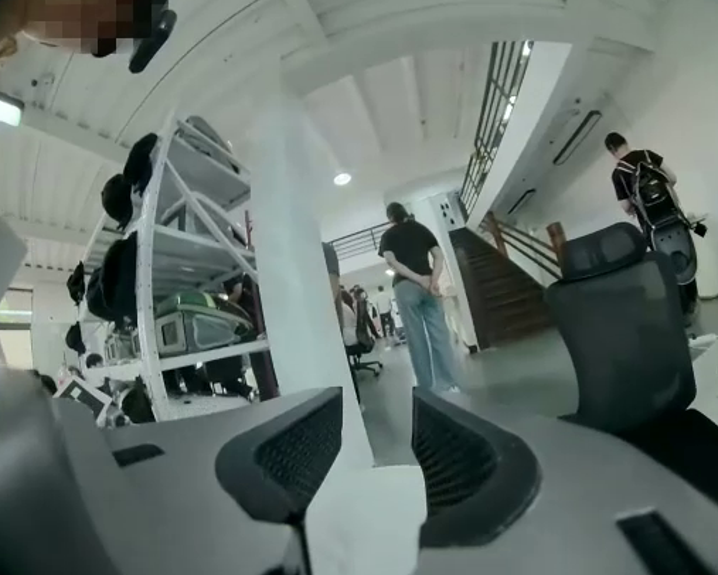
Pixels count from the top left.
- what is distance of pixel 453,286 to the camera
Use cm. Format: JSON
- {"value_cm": 242}
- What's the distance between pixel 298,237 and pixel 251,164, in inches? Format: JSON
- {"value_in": 20}
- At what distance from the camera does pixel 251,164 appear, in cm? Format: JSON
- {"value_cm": 94}
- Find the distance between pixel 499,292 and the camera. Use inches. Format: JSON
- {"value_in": 115}
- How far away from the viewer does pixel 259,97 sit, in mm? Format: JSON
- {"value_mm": 1001}
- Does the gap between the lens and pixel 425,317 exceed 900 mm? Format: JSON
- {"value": true}
